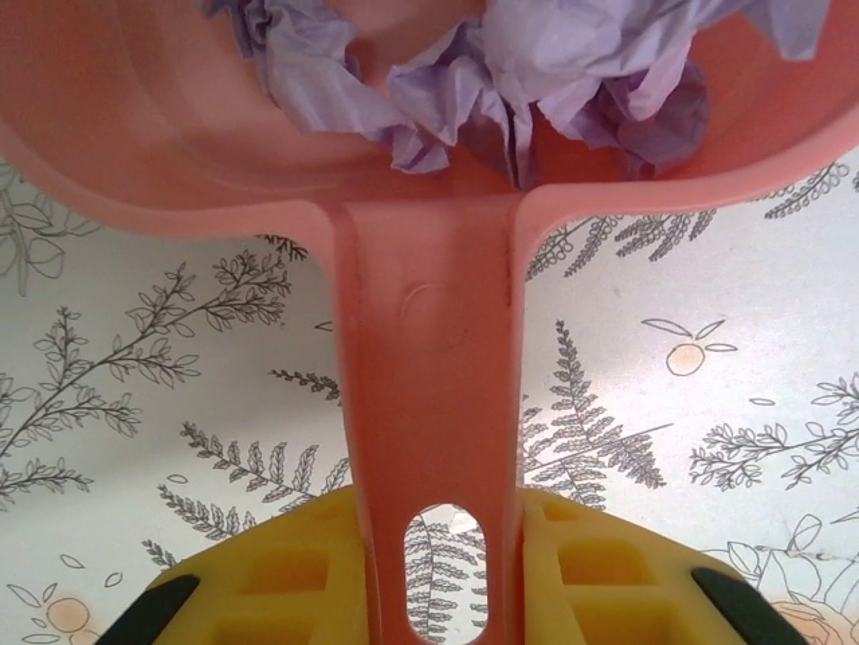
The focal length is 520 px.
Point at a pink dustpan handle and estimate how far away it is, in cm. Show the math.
Pixel: (427, 281)
Opposite edges: (346, 421), (516, 421)
Apparent span = 516 - 346 = 170 px
Physical span ~ 2.3 cm
Distance from the camera = focal length * physical span / apparent span = 520 * 2.3 / 170 = 7.0 cm
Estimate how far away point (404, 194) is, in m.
0.097
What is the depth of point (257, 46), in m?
0.099
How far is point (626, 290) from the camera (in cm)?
11.8
